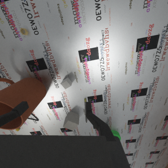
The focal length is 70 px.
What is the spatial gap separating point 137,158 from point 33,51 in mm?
791

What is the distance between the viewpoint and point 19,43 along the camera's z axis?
190mm

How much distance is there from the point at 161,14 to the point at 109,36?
0.386 feet

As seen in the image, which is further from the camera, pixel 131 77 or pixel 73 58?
pixel 131 77

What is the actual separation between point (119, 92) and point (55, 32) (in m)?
0.258

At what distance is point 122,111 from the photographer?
29.4cm

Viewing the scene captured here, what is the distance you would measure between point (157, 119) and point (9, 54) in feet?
1.892

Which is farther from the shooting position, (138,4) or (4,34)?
(4,34)

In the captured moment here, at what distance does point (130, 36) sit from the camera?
183mm

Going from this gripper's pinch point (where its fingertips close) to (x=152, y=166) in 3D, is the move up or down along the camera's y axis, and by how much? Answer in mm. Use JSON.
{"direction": "down", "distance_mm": 554}

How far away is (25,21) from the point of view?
0.559 feet

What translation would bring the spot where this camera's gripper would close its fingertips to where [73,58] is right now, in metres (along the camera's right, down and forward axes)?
(0.021, -0.107, 0.072)

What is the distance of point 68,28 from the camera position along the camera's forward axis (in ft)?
0.578

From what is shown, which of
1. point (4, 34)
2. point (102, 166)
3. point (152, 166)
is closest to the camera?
point (102, 166)

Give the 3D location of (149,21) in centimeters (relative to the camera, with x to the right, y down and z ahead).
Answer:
(15.2, -14.3, 17.1)

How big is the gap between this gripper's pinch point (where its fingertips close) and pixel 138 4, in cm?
26.5

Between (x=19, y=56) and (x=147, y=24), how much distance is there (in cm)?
33.4

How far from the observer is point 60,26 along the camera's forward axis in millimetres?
174

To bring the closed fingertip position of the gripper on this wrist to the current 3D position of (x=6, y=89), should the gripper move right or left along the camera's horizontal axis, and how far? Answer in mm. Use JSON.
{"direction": "left", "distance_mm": 124}

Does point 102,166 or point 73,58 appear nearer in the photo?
point 102,166

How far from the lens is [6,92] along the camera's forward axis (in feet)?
0.510

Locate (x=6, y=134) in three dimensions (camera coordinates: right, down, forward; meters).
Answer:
(-0.373, 0.244, 0.359)

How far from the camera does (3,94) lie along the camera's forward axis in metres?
0.150

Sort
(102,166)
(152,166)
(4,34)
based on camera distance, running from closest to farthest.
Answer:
(102,166) < (4,34) < (152,166)

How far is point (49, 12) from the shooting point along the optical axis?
0.536ft

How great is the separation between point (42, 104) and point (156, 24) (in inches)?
16.00

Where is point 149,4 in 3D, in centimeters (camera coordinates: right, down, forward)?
(14.1, -16.9, 15.8)
